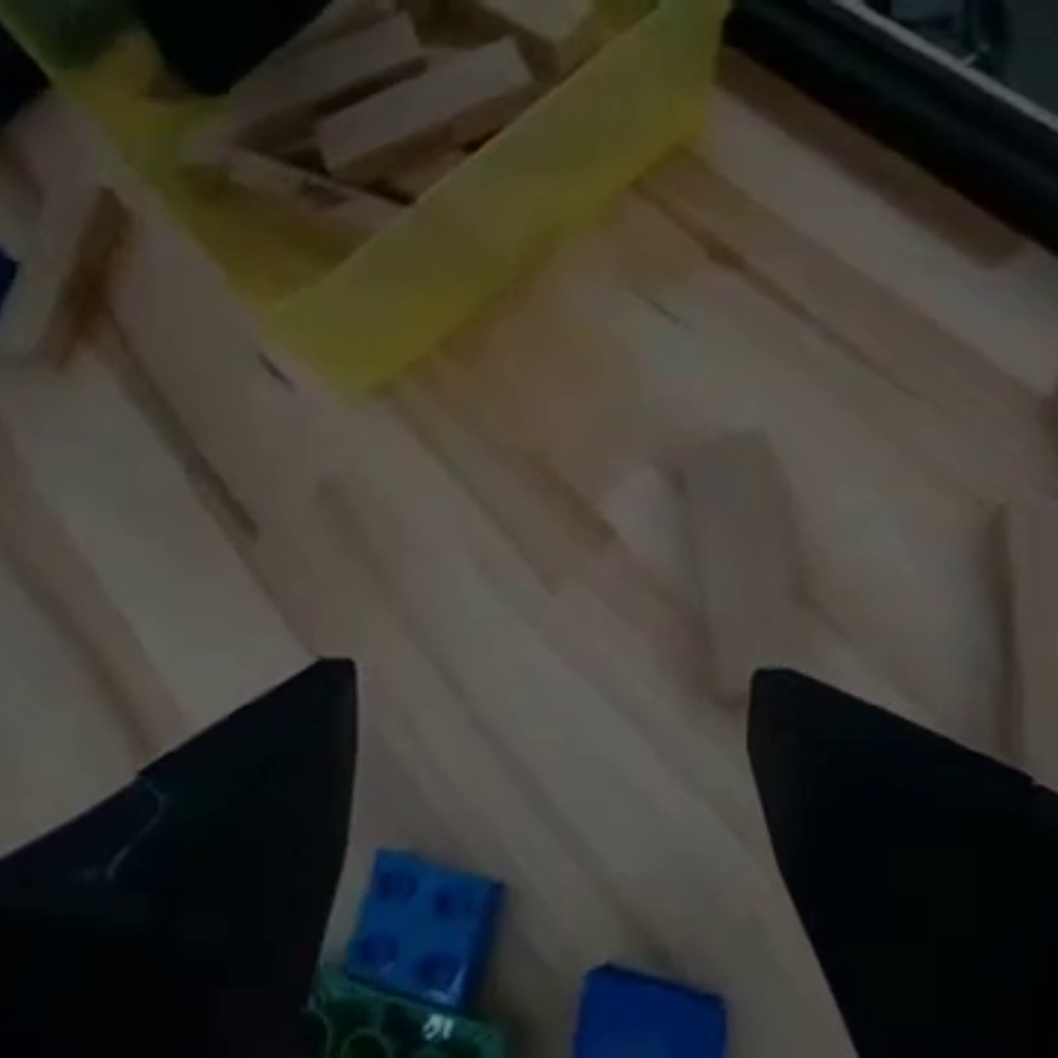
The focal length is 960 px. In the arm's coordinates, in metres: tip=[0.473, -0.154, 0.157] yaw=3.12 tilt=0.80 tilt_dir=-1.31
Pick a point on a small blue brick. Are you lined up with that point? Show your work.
Small blue brick: pixel (427, 912)
Spot straight below the gripper: (680, 832)
Gap right in the image ~ -0.063 m
Gap up in the image ~ -0.020 m
Image right, in the arm's axes = (cos(yaw), sin(yaw)) = (cos(3.12), sin(3.12)) = (-1.000, 0.022)
Image up, in the arm's axes = (-sin(yaw), cos(yaw)) = (-0.022, -1.000)
Move = gap right * image right + gap up * image up = -0.063 * (-1.000, 0.022) + (-0.020) * (-0.022, -1.000) = (0.063, 0.019) m
New position = tip + move = (0.473, -0.154) + (0.063, 0.019) = (0.536, -0.135) m
Distance to move = sqrt(0.063**2 + 0.019**2) = 0.066 m
Lined up (within 0.02 m)? 0.066 >= 0.02, so no
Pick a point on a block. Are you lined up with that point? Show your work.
Block: pixel (645, 1015)
Spot straight below the gripper: (680, 832)
Gap right in the image ~ -0.008 m
Gap up in the image ~ -0.041 m
Image right, in the arm's axes = (cos(yaw), sin(yaw)) = (cos(3.12), sin(3.12)) = (-1.000, 0.022)
Image up, in the arm's axes = (-sin(yaw), cos(yaw)) = (-0.022, -1.000)
Move = gap right * image right + gap up * image up = -0.008 * (-1.000, 0.022) + (-0.041) * (-0.022, -1.000) = (0.009, 0.041) m
New position = tip + move = (0.473, -0.154) + (0.009, 0.041) = (0.482, -0.113) m
Distance to move = sqrt(0.009**2 + 0.041**2) = 0.042 m
Lined up (within 0.02 m)? 0.042 >= 0.02, so no
